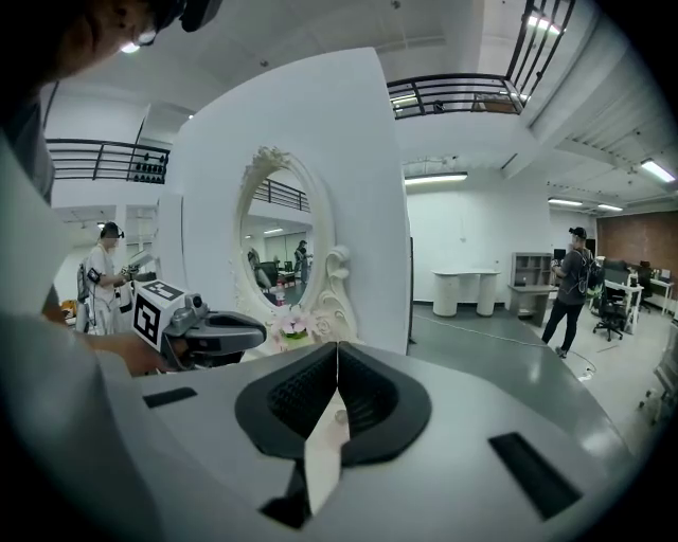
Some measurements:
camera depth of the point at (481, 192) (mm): 2095
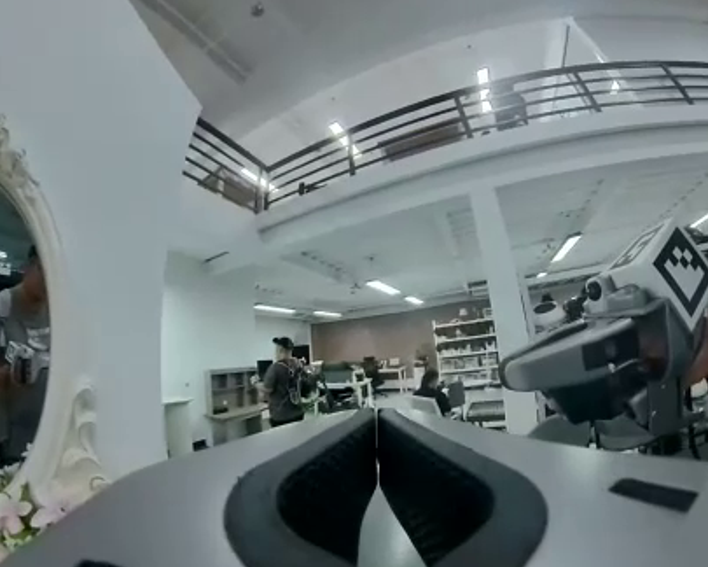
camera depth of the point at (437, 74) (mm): 3519
